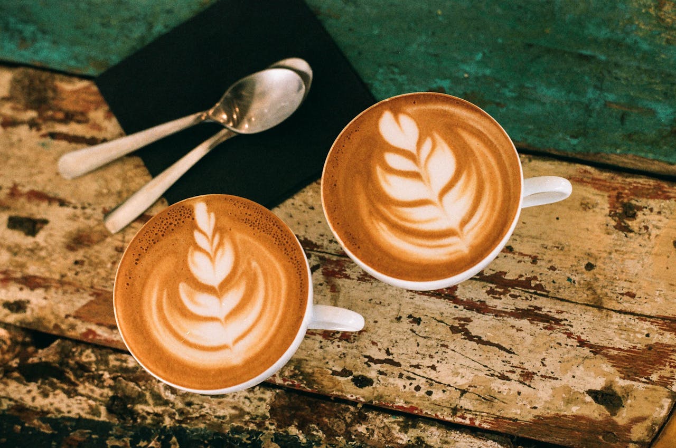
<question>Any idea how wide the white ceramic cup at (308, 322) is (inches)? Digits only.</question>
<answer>3.8</answer>
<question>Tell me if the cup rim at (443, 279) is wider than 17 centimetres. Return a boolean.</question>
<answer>false</answer>
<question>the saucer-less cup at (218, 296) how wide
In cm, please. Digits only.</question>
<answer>9.6</answer>
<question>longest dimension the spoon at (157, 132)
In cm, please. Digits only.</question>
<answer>15.3</answer>
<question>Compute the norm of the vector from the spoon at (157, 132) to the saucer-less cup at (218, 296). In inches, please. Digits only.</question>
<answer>4.2</answer>
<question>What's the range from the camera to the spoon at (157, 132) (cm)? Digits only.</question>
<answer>33.7</answer>
